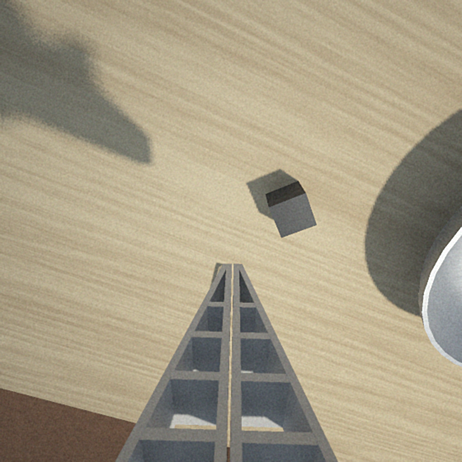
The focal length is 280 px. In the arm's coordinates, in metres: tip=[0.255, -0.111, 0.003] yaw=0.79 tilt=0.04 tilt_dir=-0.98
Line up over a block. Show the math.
Block: pixel (290, 209)
Where the gripper would land: (235, 198)
Gap right in the image: about 0.036 m
Gap up in the image: about 0.003 m
Image right, in the arm's axes = (cos(yaw), sin(yaw)) = (cos(0.79), sin(0.79)) = (0.704, 0.710)
Image up, in the arm's axes = (-sin(yaw), cos(yaw)) = (-0.710, 0.704)
Move = gap right * image right + gap up * image up = 0.036 * (0.704, 0.710) + 0.003 * (-0.710, 0.704) = (0.023, 0.028) m
New position = tip + move = (0.255, -0.111) + (0.023, 0.028) = (0.278, -0.083) m
Distance to move = sqrt(0.023^2 + 0.028^2) = 0.036 m
Lined up before the move (within 0.02 m)? 0.036 >= 0.02, so no
